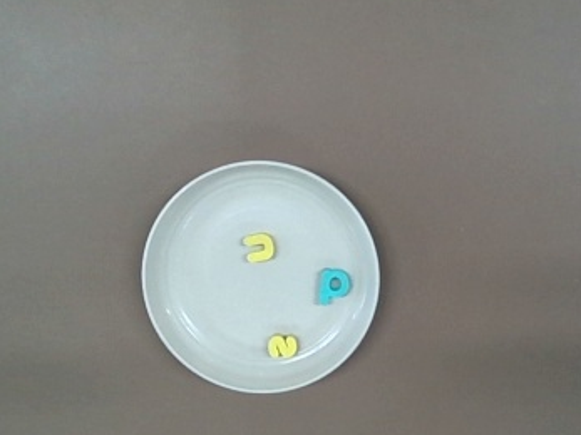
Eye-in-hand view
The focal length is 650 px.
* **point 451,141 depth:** 53.6 centimeters
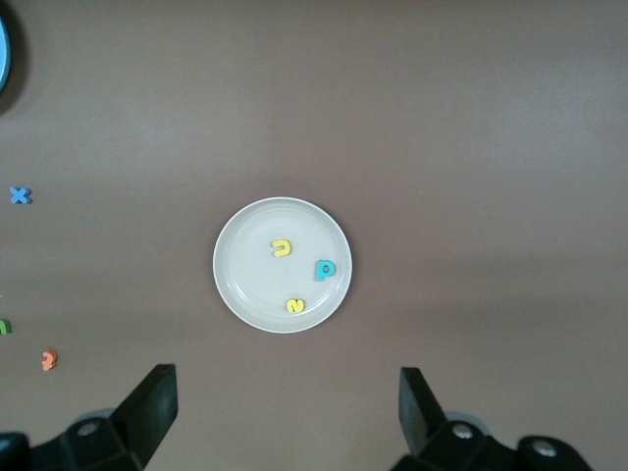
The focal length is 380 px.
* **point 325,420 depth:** 59.9 centimeters
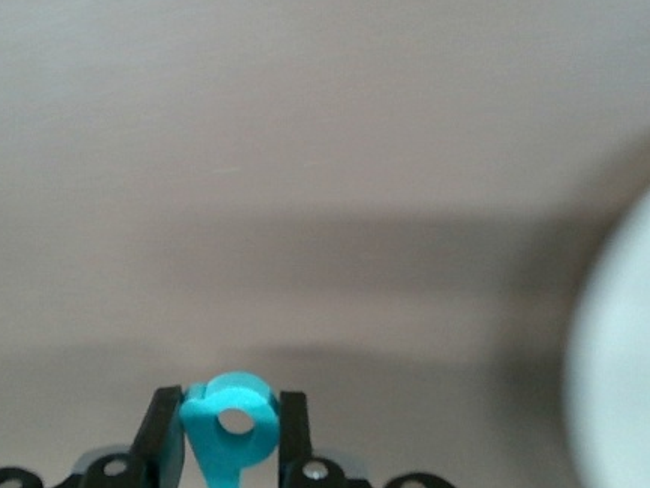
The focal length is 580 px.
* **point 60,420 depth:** 22.5 centimeters
